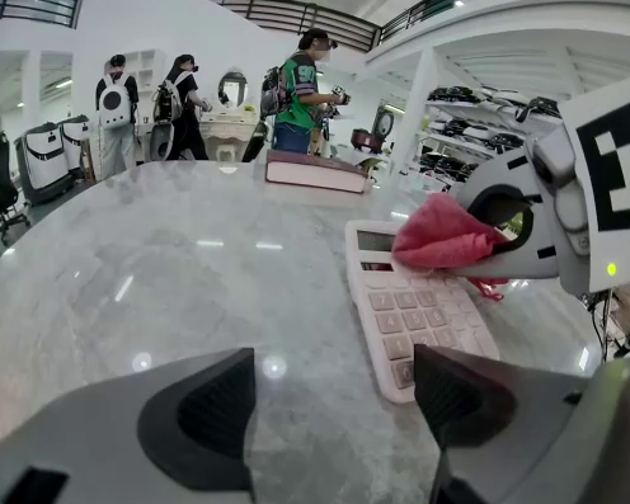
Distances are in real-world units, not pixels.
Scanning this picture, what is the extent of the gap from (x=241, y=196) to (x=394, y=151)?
106.19 inches

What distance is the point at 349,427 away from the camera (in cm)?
7.7

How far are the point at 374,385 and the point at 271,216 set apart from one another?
220mm

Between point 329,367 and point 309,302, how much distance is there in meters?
0.05

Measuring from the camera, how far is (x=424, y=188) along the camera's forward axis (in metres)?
2.23

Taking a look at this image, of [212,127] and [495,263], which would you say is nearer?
[495,263]

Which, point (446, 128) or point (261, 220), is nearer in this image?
point (261, 220)

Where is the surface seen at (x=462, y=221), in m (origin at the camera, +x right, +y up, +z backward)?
(0.111, 0.024, -0.119)

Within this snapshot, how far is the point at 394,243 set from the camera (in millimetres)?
159

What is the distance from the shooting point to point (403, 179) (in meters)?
2.29

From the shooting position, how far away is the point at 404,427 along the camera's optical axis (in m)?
0.08

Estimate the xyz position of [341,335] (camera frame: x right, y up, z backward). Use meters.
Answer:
(0.017, -0.058, -0.124)

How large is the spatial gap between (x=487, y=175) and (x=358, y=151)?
6.020 feet

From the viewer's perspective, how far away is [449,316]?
4.94 inches

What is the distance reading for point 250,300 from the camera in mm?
137

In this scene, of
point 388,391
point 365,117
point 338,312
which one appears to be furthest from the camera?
point 365,117

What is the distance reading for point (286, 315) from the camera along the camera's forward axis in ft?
0.43

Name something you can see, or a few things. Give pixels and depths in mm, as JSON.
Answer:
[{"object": "folded pink cloth", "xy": [443, 239], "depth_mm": 133}, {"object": "closed book", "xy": [316, 172], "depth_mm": 373}, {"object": "pale pink calculator", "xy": [414, 312], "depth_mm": 124}]
